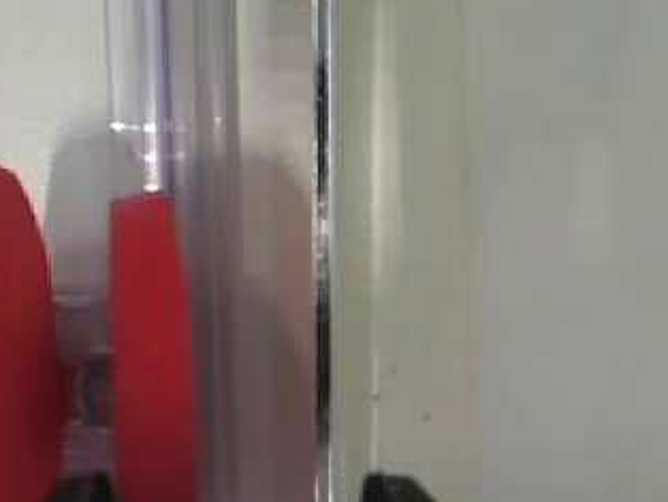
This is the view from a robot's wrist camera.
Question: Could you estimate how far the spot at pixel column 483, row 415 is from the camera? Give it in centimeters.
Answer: 19.0 cm

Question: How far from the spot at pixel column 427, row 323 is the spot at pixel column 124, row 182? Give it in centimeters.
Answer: 5.9 cm

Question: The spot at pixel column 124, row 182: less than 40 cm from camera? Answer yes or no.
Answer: yes

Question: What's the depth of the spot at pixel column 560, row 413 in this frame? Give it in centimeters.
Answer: 19.0 cm

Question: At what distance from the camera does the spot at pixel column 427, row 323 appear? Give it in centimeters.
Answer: 18.7 cm

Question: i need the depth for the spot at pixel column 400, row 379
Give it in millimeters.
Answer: 188 mm

